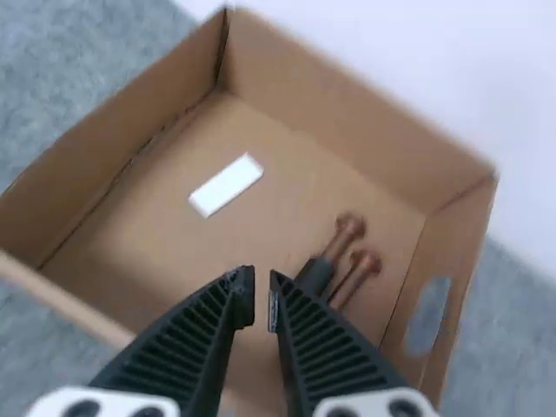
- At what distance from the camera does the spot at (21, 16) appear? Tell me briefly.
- From the viewpoint of this photo, the spot at (21, 16) is 10.0 in away.
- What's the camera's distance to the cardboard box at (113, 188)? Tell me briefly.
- In this image, the depth of the cardboard box at (113, 188) is roughly 8.8 in.
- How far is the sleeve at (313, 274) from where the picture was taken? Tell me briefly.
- The sleeve at (313, 274) lies at roughly 8.8 in from the camera.
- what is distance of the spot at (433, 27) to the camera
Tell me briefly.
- The spot at (433, 27) appears at a camera distance of 8.7 in.
